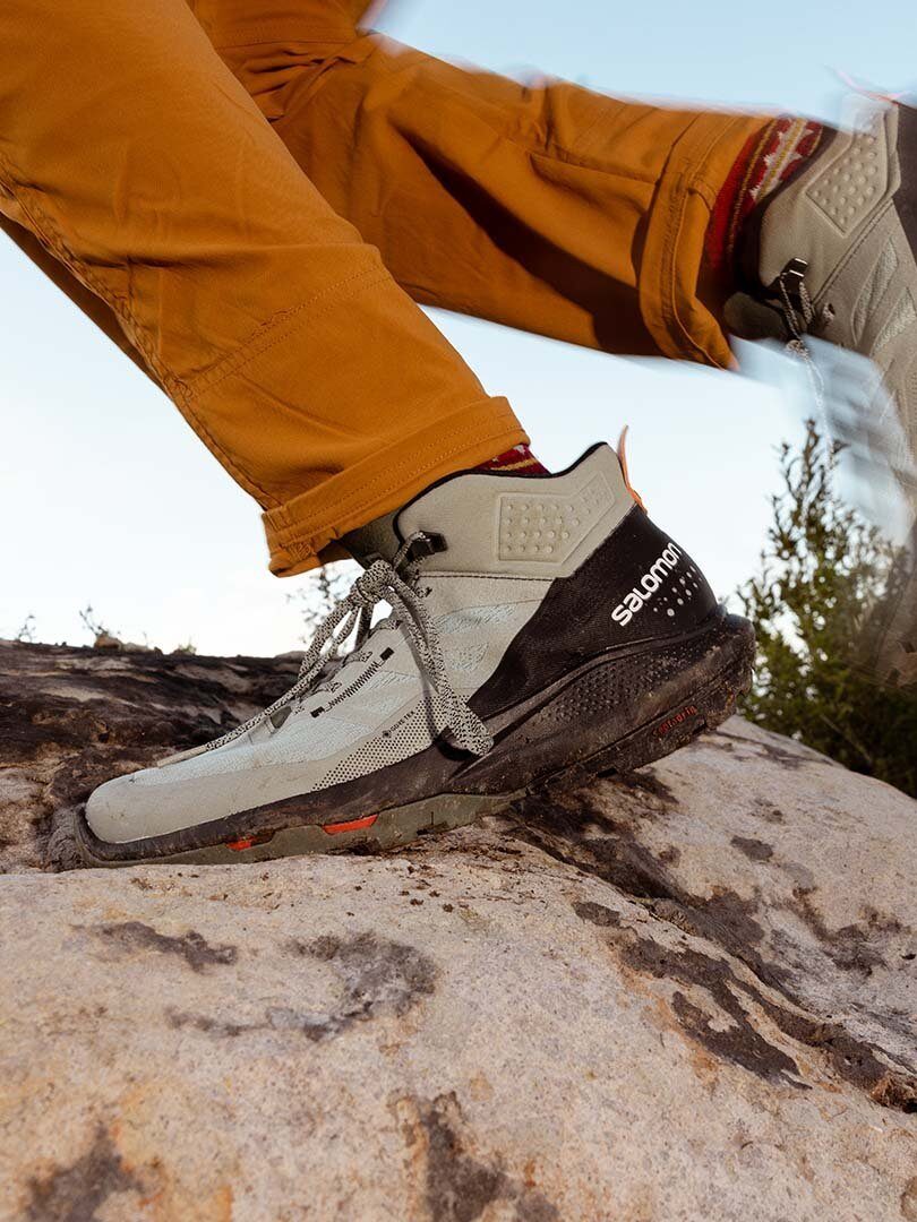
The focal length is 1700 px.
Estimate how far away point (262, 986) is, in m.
0.574
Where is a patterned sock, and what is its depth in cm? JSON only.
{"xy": [755, 183], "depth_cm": 74.0}
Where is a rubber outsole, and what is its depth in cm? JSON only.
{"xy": [511, 753], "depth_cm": 71.1}
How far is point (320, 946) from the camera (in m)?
0.602
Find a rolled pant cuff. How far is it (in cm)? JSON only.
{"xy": [384, 484], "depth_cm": 69.1}
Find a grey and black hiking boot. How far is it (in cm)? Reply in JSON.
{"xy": [456, 680], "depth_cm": 71.5}
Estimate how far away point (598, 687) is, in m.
0.716
